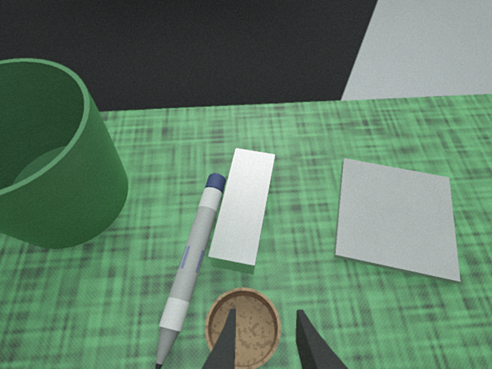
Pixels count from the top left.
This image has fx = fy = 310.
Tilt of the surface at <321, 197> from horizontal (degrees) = 0°
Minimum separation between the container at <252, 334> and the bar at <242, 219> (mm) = 11 mm
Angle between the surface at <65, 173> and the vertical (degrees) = 2°
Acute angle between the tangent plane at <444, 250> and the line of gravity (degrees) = 90°
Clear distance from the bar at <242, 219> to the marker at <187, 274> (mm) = 3 mm
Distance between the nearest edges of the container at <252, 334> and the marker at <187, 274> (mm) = 12 mm
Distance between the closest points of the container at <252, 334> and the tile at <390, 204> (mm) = 47 mm
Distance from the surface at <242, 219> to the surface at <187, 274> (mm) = 41 mm
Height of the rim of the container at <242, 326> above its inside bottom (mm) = 12 mm
